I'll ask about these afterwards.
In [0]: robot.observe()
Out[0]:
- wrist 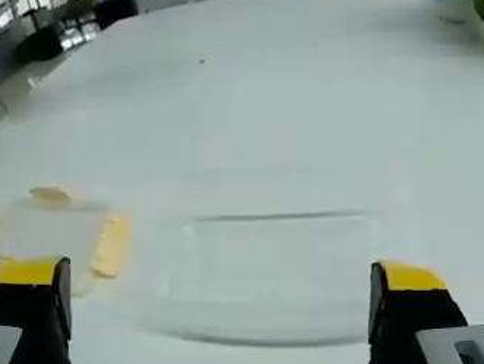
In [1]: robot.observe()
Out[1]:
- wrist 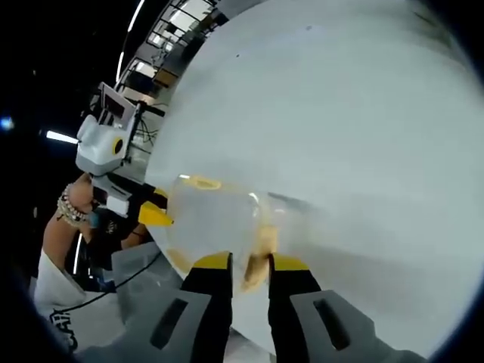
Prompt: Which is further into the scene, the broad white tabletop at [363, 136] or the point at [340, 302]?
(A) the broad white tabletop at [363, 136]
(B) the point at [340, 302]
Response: (A) the broad white tabletop at [363, 136]

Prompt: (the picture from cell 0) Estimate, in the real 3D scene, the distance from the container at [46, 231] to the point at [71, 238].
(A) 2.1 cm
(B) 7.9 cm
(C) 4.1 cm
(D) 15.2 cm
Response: (C) 4.1 cm

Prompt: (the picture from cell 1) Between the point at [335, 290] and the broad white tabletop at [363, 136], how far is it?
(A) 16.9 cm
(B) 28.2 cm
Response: (A) 16.9 cm

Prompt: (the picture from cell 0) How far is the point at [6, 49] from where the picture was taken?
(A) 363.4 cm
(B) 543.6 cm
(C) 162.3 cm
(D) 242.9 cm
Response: (A) 363.4 cm

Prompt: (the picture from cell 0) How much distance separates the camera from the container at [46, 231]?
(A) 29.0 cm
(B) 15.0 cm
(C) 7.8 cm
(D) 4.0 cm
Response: (A) 29.0 cm

